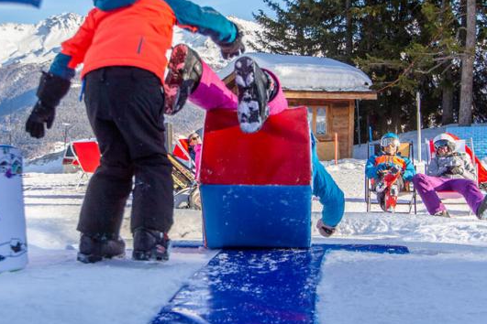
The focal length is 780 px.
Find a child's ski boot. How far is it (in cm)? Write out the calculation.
Pixel: (252, 94)
Endpoints: (249, 58), (254, 132)
Size in pixels = sqrt((254 - 249)^2 + (132 - 58)^2) = 74 px
Physical size: about 26.5 cm
Distance = focal length * physical size / size in pixels = 780 * 26.5 / 74 = 279.3 cm
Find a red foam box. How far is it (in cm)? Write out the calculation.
Pixel: (257, 150)
Endpoints: (202, 152), (310, 148)
Size in pixels = sqrt((310 - 202)^2 + (152 - 148)^2) = 108 px
Physical size: about 40.0 cm
Distance = focal length * physical size / size in pixels = 780 * 40.0 / 108 = 288.9 cm
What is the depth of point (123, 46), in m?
2.53
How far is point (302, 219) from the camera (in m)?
2.80
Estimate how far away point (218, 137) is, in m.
2.97
